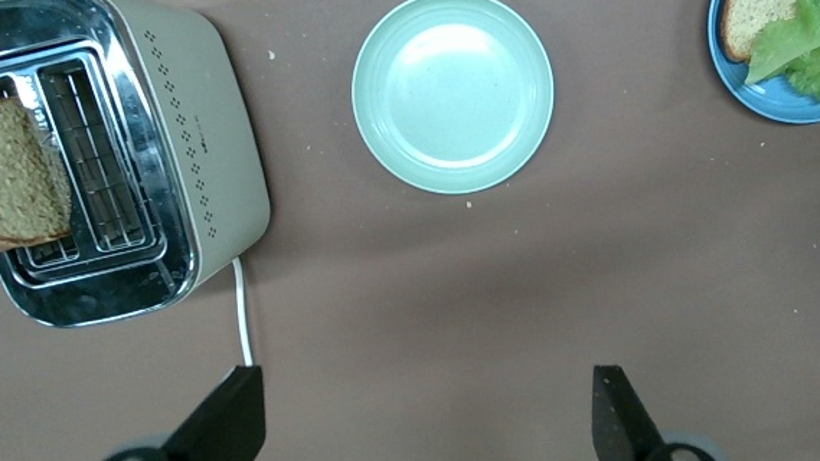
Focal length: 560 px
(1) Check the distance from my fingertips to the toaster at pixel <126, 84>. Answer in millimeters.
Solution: 345 mm
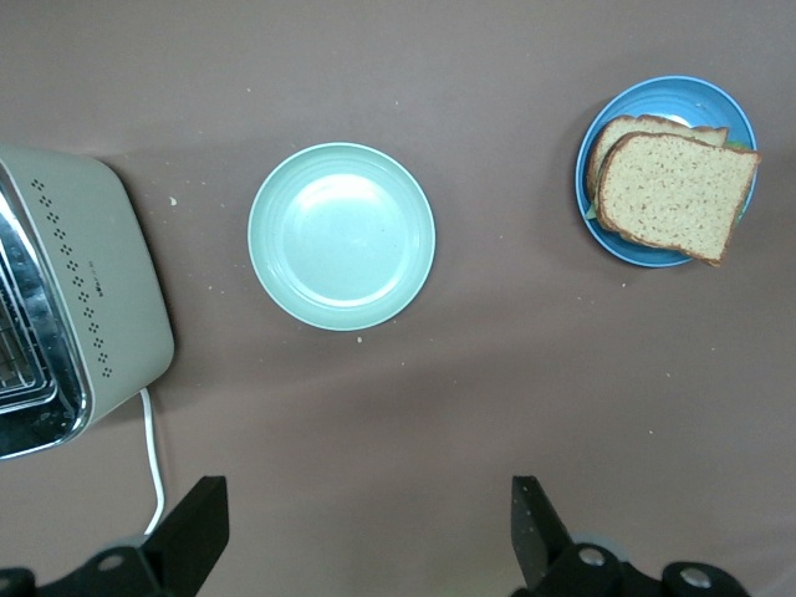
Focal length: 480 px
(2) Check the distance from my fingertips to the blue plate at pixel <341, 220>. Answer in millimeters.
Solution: 397 mm
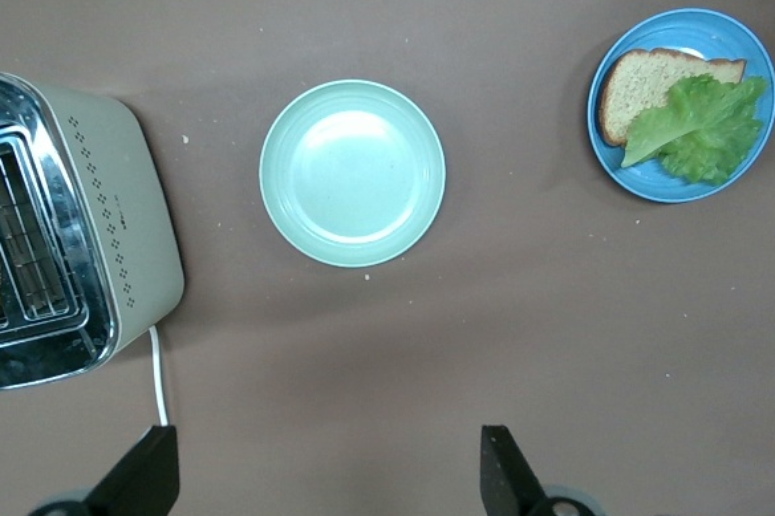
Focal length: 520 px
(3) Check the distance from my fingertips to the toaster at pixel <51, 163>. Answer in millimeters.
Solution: 346 mm
